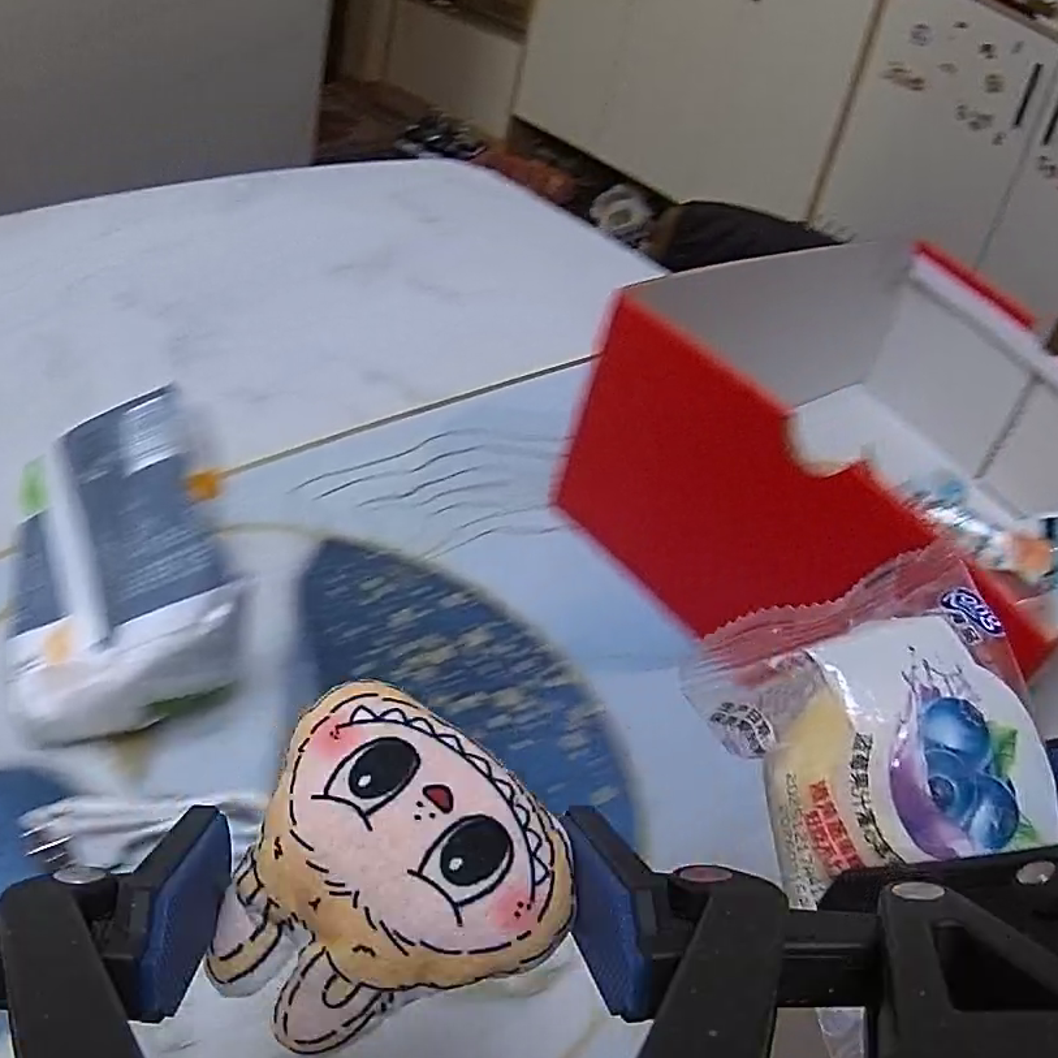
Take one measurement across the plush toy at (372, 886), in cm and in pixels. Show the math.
Actual span ≈ 3.8 cm
Opposite edges: (272, 796), (477, 981)
Span in pixels = √((477 − 272)² + (981 − 796)²) = 276 px
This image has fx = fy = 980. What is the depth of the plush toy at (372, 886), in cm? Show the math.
Depth = focal length × actual span ÷ span in pixels = 980 × 3.8 ÷ 276 = 13.5 cm
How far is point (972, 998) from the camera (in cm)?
7.6
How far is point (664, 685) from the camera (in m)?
0.359
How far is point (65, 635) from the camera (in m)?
0.301
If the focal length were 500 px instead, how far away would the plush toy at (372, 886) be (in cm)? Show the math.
Depth = focal length × actual span ÷ span in pixels = 500 × 3.8 ÷ 276 = 6.9 cm
